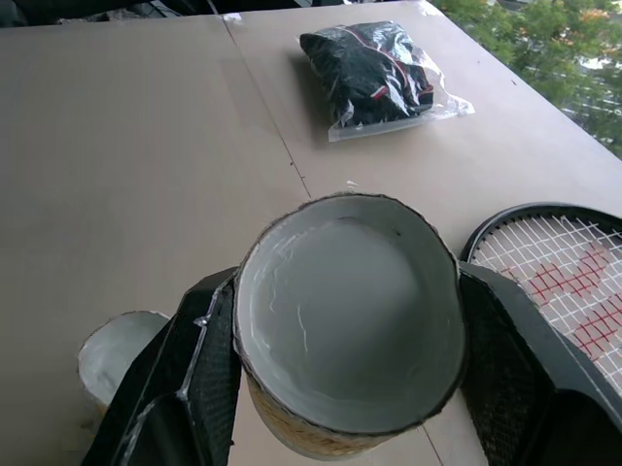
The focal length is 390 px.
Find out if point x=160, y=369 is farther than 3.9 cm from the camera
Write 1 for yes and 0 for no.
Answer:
1
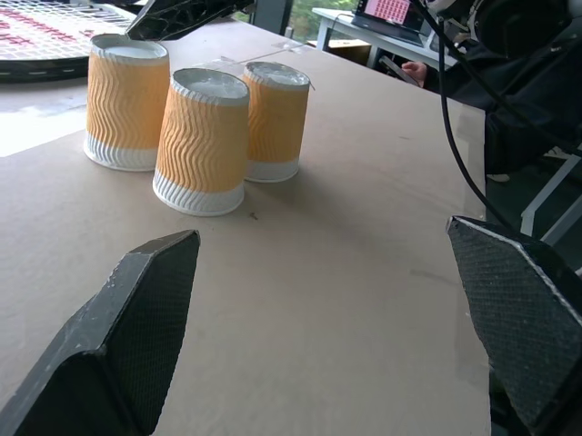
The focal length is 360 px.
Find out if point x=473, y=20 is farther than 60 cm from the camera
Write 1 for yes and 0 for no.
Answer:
0
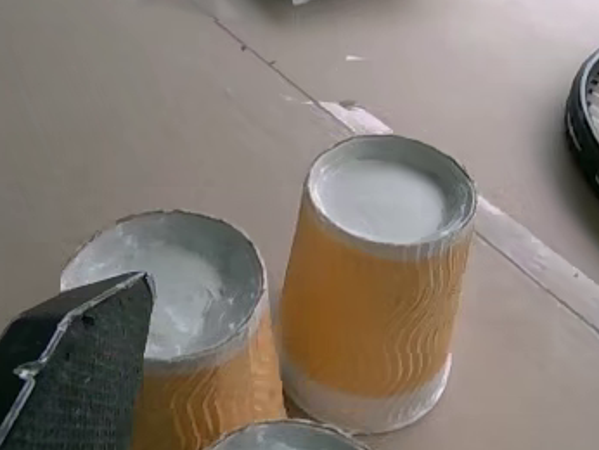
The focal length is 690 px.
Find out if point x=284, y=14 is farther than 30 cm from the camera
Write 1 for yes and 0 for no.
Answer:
1
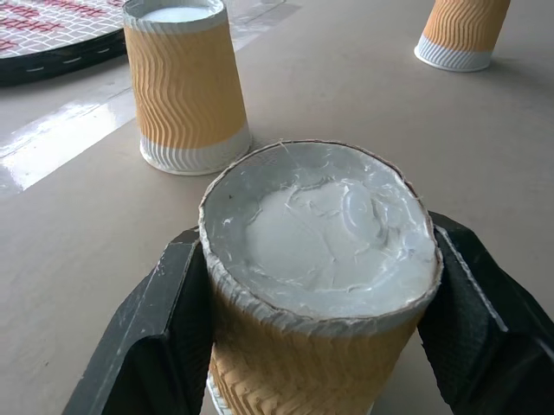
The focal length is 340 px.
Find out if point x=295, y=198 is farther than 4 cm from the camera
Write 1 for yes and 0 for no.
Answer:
1
